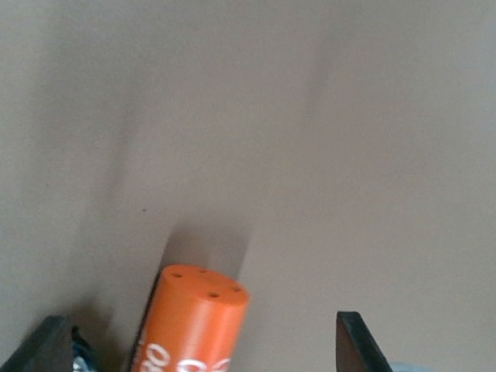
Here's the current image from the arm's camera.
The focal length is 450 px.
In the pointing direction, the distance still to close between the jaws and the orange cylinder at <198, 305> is 3.8 centimetres.
